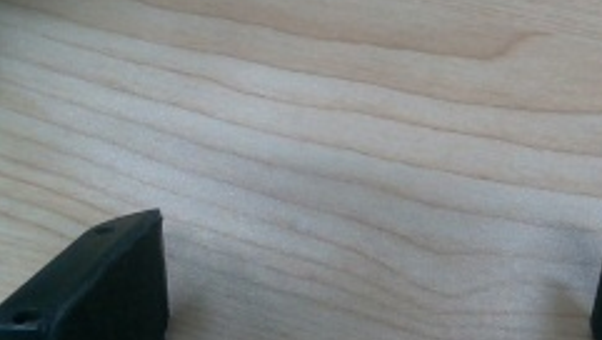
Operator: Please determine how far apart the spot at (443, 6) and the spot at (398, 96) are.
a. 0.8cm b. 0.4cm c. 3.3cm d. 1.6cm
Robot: c. 3.3cm
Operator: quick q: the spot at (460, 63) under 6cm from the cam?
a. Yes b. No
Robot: b. No
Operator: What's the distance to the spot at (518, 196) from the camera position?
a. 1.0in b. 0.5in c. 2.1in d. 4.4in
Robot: d. 4.4in
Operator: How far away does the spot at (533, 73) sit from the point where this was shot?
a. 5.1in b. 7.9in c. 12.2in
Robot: a. 5.1in
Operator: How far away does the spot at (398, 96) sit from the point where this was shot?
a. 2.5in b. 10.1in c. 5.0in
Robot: c. 5.0in
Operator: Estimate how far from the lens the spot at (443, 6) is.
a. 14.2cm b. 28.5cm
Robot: a. 14.2cm
